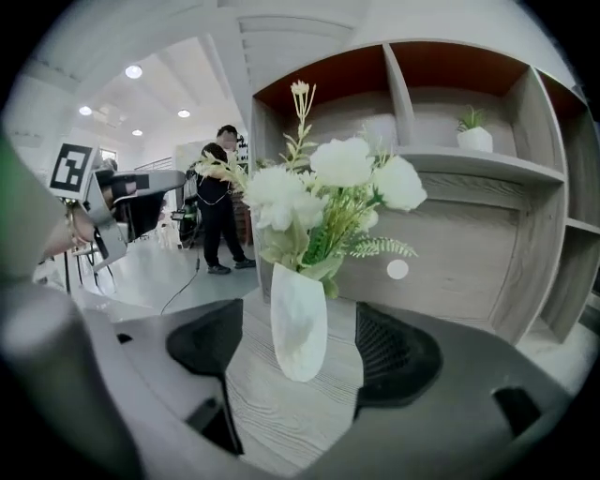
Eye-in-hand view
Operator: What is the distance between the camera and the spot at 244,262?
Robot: approx. 63.6 inches
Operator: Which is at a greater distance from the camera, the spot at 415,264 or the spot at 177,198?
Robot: the spot at 177,198
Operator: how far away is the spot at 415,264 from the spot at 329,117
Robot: approx. 16.3 inches
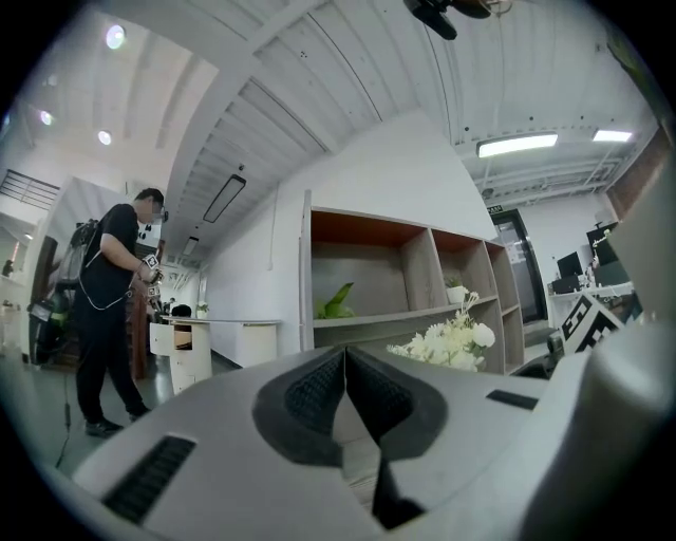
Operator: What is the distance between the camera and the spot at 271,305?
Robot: approx. 60.5 inches
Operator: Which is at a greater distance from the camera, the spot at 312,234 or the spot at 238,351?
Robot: the spot at 238,351
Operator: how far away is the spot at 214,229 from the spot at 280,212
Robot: approx. 88.8 inches
